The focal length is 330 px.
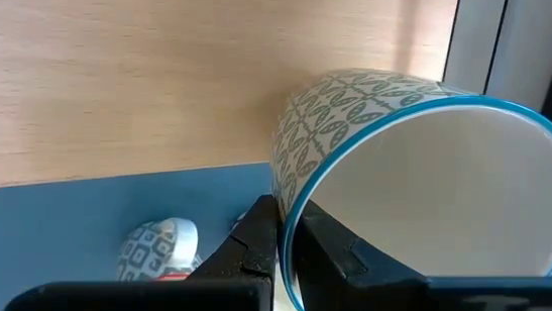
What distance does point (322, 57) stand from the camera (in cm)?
18.8

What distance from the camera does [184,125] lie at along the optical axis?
0.542 ft

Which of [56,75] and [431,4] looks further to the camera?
[431,4]

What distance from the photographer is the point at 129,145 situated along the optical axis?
15.7cm

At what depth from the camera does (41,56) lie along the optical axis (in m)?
0.131

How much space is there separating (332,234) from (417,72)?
17.8cm

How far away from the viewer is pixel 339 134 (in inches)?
3.33

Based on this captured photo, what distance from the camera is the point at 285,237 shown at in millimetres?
86

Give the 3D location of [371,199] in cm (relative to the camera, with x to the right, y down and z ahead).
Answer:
(4.1, 1.9, 14.2)

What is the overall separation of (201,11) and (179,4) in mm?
10

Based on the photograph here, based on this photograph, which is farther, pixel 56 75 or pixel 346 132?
pixel 56 75

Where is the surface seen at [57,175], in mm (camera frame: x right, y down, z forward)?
(-101, 9, 146)

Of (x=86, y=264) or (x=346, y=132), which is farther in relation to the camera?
(x=86, y=264)

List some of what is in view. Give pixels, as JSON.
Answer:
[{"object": "teal-patterned mug", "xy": [413, 180]}]

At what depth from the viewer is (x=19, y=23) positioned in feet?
0.411

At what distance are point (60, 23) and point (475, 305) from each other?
0.162 meters

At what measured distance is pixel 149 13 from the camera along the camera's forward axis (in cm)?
14.4

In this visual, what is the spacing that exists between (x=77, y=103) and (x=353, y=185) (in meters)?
0.127
